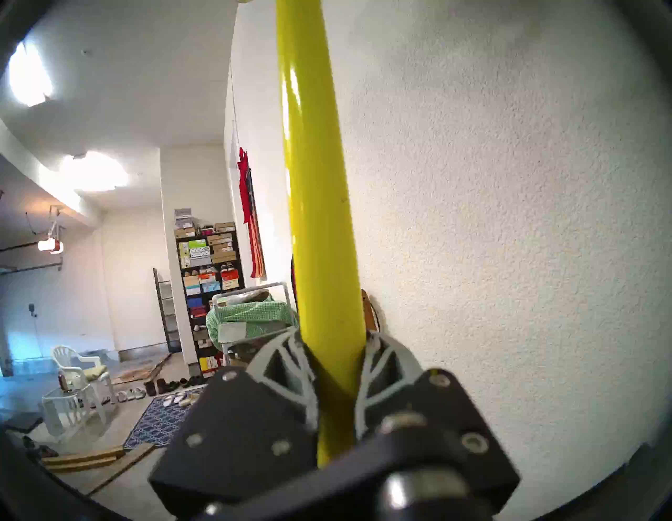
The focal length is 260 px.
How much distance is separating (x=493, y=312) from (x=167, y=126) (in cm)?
388.7

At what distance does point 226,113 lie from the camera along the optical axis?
9.348ft

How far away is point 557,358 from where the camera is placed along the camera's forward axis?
21.4 cm

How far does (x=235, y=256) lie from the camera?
3.23m

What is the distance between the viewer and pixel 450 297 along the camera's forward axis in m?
0.34

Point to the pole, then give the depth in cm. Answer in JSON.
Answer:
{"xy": [319, 219], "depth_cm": 9.5}

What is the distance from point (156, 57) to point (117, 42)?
0.41m

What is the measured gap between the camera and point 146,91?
2251 millimetres

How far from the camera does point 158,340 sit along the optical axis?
4791 mm

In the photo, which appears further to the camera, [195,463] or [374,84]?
[374,84]

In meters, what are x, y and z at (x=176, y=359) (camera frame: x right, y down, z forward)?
(-2.843, 1.901, 4.304)

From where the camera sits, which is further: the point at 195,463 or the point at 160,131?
the point at 160,131

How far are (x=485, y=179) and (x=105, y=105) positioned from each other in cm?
359.1

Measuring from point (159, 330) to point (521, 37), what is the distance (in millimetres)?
6224

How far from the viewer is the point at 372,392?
0.241 ft

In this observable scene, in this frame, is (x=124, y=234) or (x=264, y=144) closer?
(x=264, y=144)

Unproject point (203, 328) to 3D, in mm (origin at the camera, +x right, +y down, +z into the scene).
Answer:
(-1556, 881, 2965)

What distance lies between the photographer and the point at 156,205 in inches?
202.90
